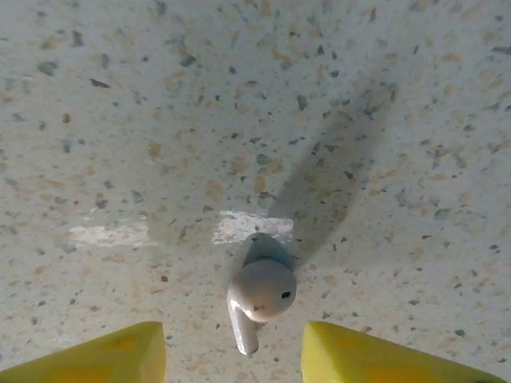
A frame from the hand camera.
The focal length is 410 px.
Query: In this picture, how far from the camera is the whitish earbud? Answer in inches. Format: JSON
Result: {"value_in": 4.0}
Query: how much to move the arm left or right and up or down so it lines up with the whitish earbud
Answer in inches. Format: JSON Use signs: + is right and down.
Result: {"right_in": 0.3, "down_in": -0.2}
